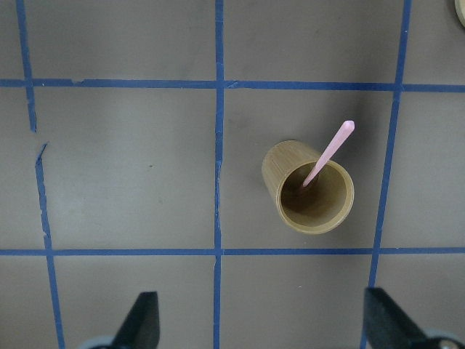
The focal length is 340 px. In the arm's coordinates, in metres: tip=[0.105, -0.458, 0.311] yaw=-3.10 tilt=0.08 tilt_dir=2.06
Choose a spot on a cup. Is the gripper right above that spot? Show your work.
Cup: pixel (312, 212)
Going straight down, the gripper lands at: (234, 174)
Gap right in the image ≈ 0.087 m
Gap up in the image ≈ -0.033 m
Image right, in the arm's axes = (cos(yaw), sin(yaw)) = (cos(-3.10), sin(-3.10)) = (-0.999, -0.042)
Image up, in the arm's axes = (-sin(yaw), cos(yaw)) = (0.042, -0.999)
Move = gap right × image right + gap up × image up = 0.087 × (-0.999, -0.042) + (-0.033) × (0.042, -0.999) = (-0.088, 0.029) m
New position = tip + move = (0.105, -0.458) + (-0.088, 0.029) = (0.017, -0.429) m
Distance to move = √((-0.088)² + 0.029²) = 0.093 m
Lined up (within 0.02 m)? 0.093 ≥ 0.02, so no
